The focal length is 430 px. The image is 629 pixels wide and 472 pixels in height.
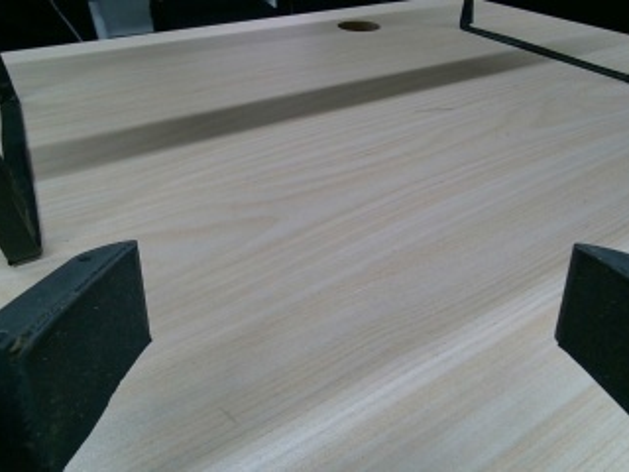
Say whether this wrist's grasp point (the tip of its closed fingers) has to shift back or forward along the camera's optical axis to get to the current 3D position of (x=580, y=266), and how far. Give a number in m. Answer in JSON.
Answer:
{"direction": "back", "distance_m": 0.030}

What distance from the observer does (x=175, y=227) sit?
203mm

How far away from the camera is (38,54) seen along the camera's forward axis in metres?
0.398

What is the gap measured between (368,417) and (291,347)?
0.036 meters

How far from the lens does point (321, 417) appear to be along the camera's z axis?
132 mm

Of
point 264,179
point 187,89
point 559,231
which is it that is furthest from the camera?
point 187,89

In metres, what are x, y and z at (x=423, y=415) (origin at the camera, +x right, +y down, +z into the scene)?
(0.034, 0.056, 0.132)

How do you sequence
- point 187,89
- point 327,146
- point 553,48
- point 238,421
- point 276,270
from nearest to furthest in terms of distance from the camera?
point 238,421 < point 276,270 < point 327,146 < point 187,89 < point 553,48

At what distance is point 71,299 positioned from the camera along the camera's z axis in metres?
0.070

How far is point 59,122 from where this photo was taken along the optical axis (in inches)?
11.31

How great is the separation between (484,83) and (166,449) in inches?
13.84

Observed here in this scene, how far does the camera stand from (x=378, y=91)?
33.6cm

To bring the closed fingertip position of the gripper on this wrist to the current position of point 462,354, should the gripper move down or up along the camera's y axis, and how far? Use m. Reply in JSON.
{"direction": "down", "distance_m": 0.034}

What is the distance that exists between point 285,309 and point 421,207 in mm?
95

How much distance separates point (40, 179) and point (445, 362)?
0.226m

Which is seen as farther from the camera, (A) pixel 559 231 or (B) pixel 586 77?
(B) pixel 586 77

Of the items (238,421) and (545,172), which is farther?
(545,172)

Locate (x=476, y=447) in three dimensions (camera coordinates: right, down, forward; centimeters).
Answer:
(4.8, 6.2, 12.5)

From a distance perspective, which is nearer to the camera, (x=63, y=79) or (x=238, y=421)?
(x=238, y=421)

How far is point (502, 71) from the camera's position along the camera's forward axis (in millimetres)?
378

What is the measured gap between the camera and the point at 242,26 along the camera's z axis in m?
0.483

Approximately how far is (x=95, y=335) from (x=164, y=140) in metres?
0.216

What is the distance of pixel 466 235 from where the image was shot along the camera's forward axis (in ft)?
0.659

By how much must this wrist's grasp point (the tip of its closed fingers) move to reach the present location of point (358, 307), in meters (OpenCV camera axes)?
(0.008, 0.020, 0.053)

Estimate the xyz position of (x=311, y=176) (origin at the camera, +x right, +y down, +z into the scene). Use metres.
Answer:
(-0.002, -0.034, 0.239)

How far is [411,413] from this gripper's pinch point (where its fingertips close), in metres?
0.056
